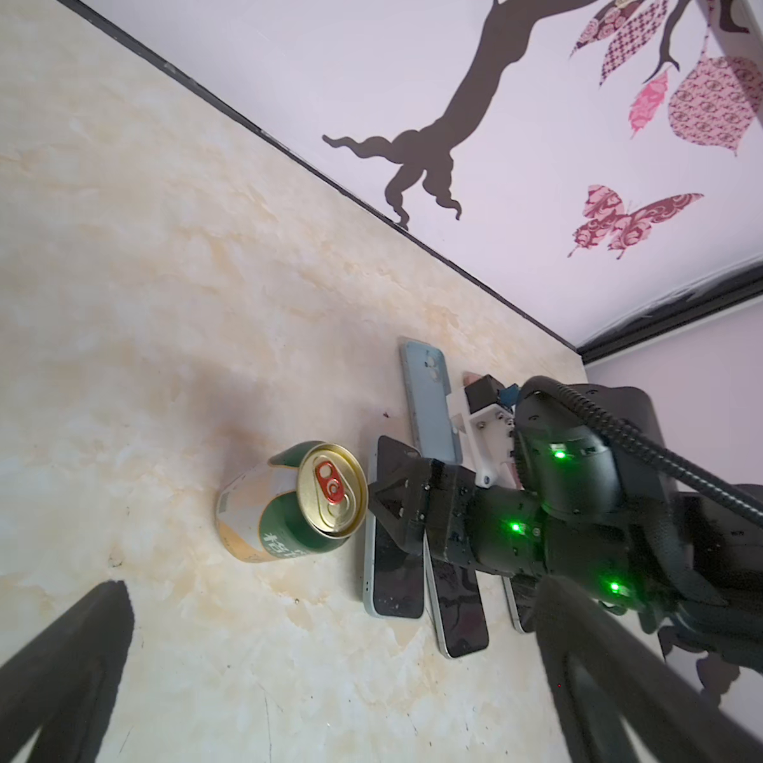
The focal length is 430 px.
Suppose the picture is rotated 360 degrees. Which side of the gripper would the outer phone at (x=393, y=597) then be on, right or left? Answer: right
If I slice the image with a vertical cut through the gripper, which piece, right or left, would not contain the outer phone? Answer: left
